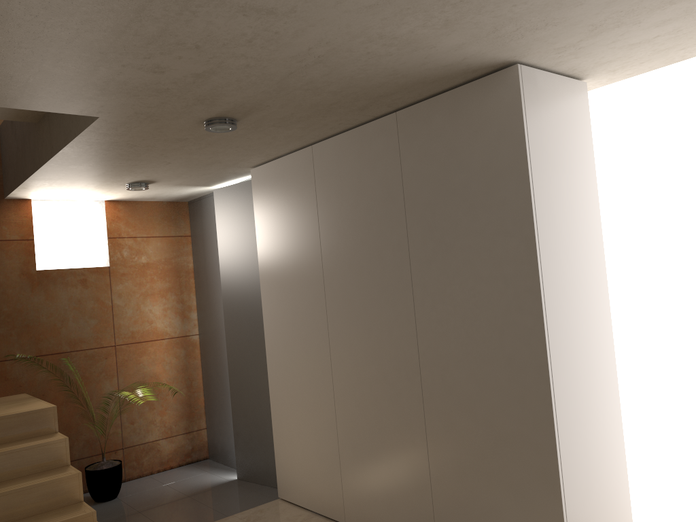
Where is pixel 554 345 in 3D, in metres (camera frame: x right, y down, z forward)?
(0.94, 0.38, 2.73)

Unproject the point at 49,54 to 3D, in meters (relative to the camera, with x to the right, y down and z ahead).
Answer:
(-1.09, -0.76, 2.21)

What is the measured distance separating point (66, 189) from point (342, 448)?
2.97m

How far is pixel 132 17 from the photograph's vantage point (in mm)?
1985

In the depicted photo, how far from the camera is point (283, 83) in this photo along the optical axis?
9.08 ft

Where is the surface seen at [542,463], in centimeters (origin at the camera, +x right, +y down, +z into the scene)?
(88, 92, 273)

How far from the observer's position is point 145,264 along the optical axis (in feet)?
18.5

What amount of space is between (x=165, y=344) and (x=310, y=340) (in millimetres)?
2194

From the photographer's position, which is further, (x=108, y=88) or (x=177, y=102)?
(x=177, y=102)

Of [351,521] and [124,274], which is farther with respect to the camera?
[124,274]

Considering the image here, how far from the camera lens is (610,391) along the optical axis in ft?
9.86

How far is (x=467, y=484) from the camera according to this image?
3.08m

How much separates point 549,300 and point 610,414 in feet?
2.43

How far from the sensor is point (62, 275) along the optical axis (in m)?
5.18

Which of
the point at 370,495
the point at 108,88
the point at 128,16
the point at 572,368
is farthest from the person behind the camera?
the point at 370,495

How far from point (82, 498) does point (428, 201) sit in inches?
110

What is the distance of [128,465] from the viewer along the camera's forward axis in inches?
212

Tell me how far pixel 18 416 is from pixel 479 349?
3071mm

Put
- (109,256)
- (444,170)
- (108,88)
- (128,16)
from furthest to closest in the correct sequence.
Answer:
(109,256) > (444,170) > (108,88) > (128,16)

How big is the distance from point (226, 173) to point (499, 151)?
2534 mm

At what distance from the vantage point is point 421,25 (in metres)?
2.26

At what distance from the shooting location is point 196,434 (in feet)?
19.1

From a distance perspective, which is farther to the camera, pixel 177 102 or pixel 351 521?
pixel 351 521
